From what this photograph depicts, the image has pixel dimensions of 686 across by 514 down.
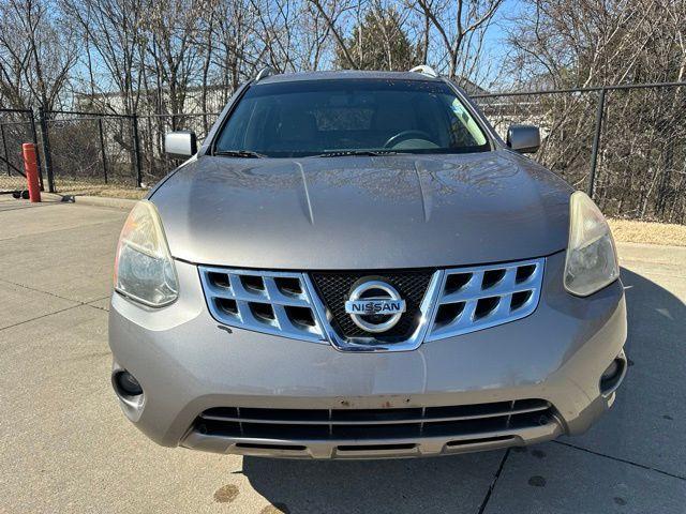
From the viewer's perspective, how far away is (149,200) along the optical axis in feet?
6.78

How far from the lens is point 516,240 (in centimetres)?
168

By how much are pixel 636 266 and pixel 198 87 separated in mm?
12984

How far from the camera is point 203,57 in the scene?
45.7ft

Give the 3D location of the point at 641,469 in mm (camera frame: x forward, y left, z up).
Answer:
(2131, -1234, -879)

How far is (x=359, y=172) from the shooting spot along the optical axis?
2.17m

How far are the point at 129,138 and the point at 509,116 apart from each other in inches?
396

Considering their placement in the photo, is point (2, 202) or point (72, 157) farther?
point (72, 157)

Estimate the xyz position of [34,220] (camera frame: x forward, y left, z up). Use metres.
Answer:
(8.12, 4.86, 0.58)

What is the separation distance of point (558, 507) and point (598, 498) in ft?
0.58

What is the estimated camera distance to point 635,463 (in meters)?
2.17

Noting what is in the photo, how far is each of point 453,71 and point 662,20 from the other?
3.67 m

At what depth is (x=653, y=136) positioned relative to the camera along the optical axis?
303 inches

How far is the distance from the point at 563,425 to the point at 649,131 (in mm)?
7576

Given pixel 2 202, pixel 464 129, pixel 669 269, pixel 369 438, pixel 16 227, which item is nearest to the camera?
pixel 369 438

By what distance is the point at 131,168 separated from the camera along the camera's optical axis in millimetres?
13766

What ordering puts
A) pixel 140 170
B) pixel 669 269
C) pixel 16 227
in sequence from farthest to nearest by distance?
pixel 140 170, pixel 16 227, pixel 669 269

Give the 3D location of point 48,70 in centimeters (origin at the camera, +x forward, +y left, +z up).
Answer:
(1802, 1028, 653)

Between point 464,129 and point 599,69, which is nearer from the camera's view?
point 464,129

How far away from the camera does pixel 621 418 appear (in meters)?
2.50

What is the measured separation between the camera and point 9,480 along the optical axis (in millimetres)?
2119

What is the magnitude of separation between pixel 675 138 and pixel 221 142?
24.2 ft

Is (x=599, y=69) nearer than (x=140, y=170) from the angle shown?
Yes
